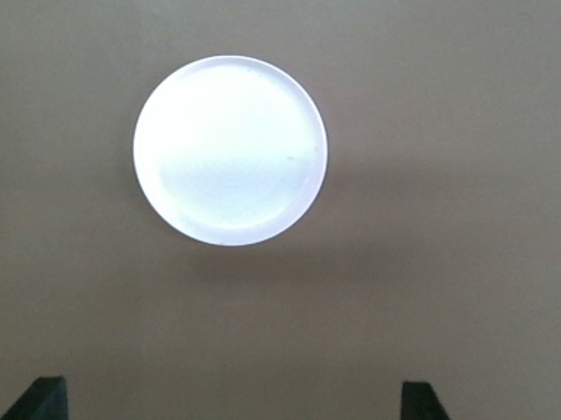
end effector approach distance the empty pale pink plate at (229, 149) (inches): 16.0
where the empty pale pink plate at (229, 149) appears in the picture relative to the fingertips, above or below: above
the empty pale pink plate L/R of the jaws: left
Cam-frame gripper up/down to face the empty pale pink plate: up
